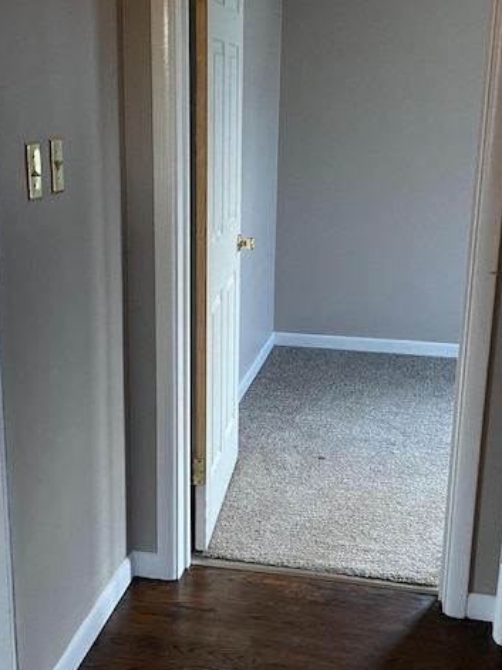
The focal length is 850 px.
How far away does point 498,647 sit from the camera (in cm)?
242

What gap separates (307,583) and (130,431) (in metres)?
0.75

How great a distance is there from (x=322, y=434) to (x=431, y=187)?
1754mm

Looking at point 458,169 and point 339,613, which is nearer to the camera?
point 339,613

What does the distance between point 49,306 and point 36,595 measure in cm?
69

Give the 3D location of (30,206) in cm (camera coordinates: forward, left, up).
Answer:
(186, 48, 28)

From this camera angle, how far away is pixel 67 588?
2.20 meters

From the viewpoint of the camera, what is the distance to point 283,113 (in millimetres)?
4949

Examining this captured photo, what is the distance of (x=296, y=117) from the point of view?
16.2 feet

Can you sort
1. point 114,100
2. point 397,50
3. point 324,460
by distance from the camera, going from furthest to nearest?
point 397,50 > point 324,460 > point 114,100

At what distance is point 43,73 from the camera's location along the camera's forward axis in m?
1.89

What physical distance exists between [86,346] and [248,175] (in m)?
2.18

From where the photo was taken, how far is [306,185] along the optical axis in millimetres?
5017

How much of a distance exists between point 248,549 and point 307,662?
61 cm

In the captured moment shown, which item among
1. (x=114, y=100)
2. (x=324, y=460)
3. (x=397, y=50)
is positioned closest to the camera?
(x=114, y=100)

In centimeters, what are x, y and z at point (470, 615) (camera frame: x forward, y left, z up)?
(256, -65, -84)

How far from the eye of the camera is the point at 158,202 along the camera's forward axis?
7.98 feet

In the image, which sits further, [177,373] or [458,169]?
[458,169]

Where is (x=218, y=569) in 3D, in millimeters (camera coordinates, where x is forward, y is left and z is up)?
(2791, 108, -771)

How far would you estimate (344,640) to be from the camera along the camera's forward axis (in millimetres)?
2430

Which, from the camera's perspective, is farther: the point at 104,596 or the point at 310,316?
the point at 310,316

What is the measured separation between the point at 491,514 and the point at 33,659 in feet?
4.35

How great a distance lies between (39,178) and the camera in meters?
1.88
